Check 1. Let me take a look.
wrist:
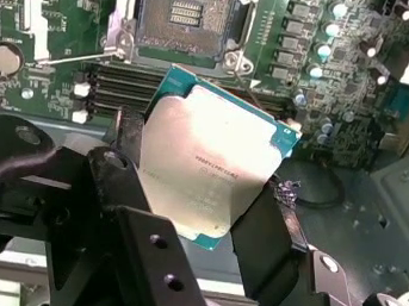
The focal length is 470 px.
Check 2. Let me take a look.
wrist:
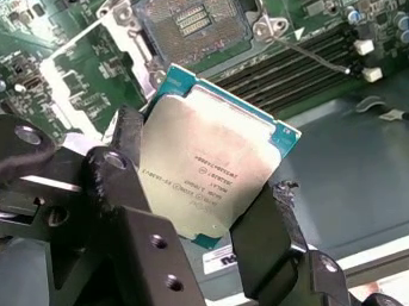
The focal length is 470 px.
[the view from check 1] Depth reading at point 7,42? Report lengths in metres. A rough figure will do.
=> It's 0.31 m away.
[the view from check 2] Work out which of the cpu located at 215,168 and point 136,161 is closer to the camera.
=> Going with point 136,161.
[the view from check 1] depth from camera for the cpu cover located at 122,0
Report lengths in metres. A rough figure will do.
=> About 0.29 m from the camera.
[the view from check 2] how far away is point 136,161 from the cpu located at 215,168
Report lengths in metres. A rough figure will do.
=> I'd say 0.04 m.
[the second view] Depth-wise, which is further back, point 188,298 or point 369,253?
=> Point 369,253 is further away.
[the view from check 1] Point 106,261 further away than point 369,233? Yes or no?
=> No
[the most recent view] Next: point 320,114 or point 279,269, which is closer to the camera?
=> I'd say point 279,269.
